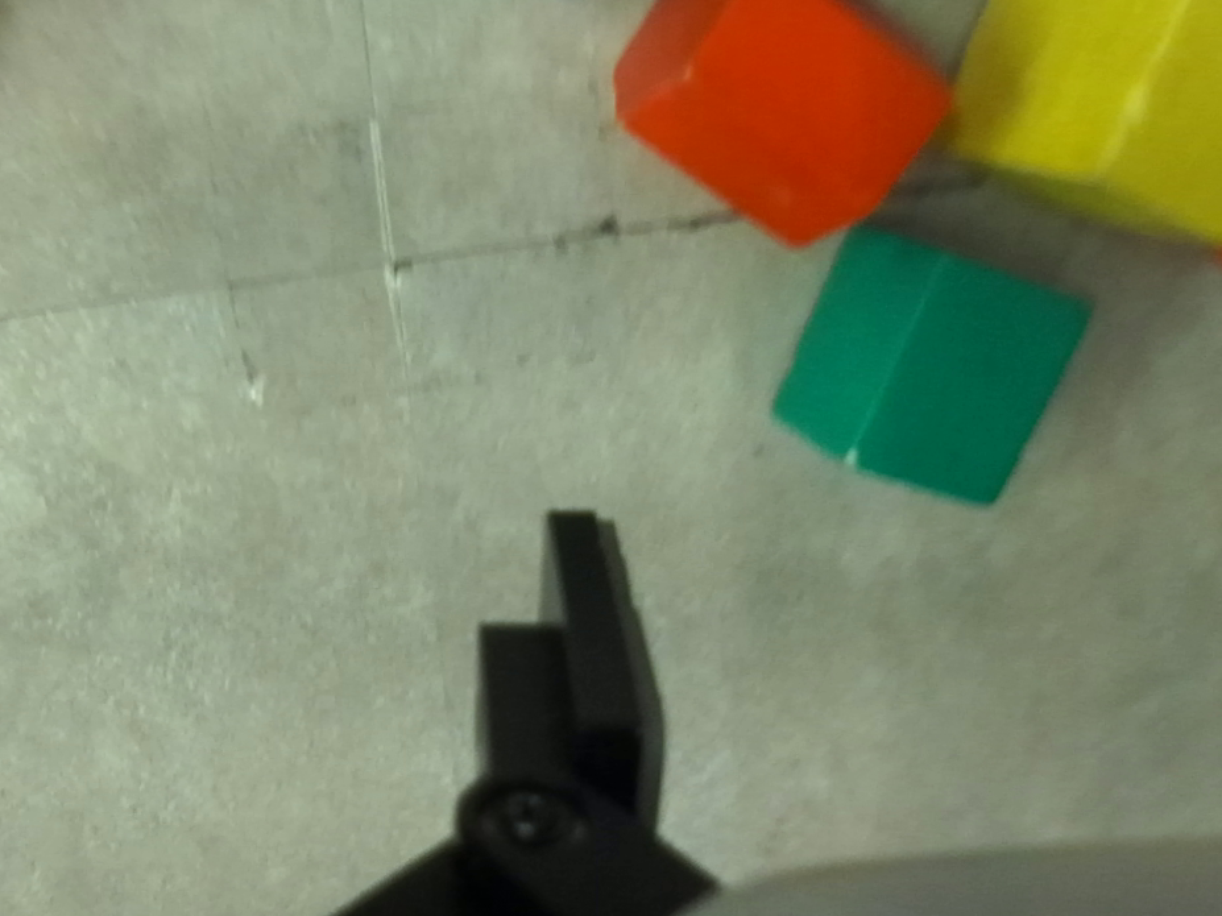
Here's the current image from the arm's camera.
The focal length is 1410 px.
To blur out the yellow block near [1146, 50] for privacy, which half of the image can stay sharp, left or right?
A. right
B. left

B. left

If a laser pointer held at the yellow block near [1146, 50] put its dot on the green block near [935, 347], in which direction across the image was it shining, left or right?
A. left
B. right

A. left

